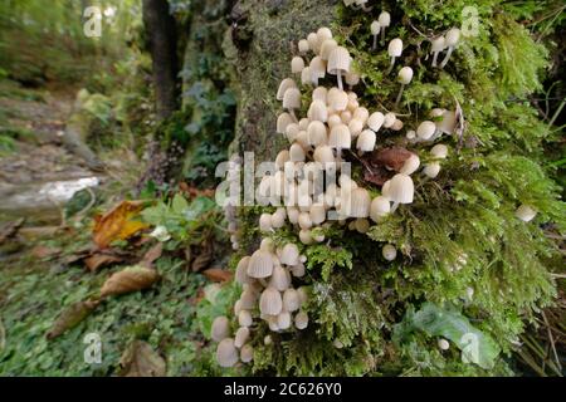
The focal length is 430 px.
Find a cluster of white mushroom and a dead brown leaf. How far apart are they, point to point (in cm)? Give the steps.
Cluster of white mushroom: at (263, 299), depth ≈ 20.6 cm
Dead brown leaf: at (130, 280), depth ≈ 41.1 cm
Offset in the image plane ≈ 14.0 cm
Depth offset = 41.1 - 20.6 = 20.5 cm
Straight-line distance = sqrt(offset in the image plane^2 + depth offset^2) = sqrt(14.0^2 + 20.5^2) = 24.8 cm
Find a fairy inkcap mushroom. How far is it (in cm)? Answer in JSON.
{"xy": [338, 63], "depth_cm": 21.7}
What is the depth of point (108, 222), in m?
0.492
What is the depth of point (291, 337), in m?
0.232
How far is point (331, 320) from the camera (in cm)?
20.9
